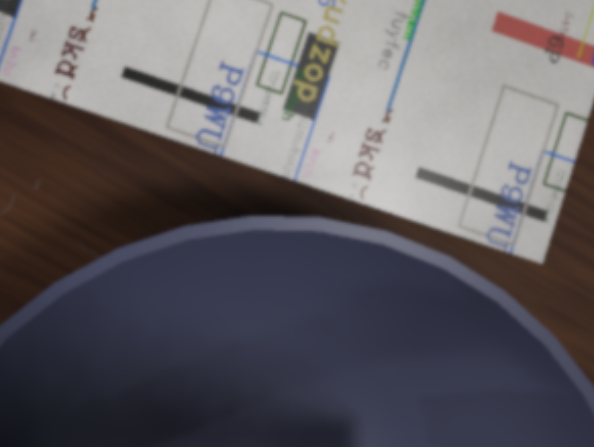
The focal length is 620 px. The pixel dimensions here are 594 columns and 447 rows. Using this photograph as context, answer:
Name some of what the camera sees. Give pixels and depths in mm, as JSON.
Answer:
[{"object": "bowl", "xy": [258, 425], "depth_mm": 178}]

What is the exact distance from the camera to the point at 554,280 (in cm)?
19.5

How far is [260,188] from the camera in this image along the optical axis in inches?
6.81

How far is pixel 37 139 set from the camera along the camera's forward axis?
6.23 inches

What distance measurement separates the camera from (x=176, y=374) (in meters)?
0.171

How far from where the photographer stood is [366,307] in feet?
0.550

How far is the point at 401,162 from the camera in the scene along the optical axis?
0.521 feet
